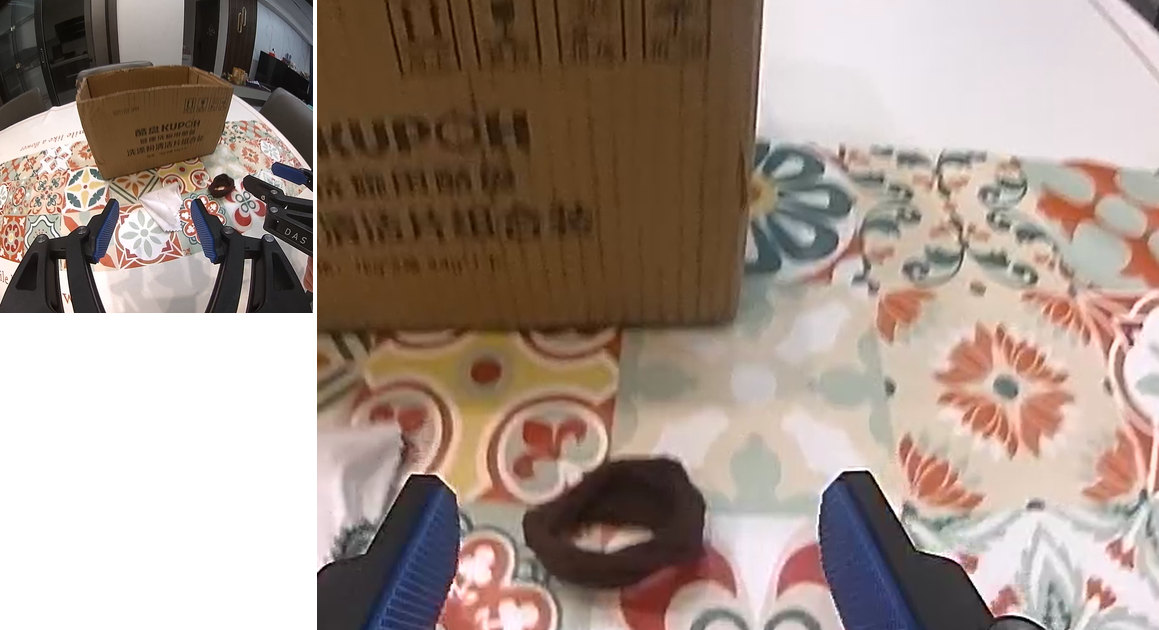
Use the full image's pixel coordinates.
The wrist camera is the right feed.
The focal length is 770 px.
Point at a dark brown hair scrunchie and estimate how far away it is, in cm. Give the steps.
Pixel: (618, 522)
Edges: (532, 552), (702, 496)
Apparent size = √((702 - 532)² + (552 - 496)²) = 179 px
True size ≈ 4.9 cm
Distance = focal length × true size / apparent size = 770 × 4.9 / 179 = 21.1 cm
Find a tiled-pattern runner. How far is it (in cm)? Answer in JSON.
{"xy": [1063, 377], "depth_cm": 25.0}
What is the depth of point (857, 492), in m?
0.110
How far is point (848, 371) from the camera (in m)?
0.257
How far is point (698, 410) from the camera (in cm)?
24.8
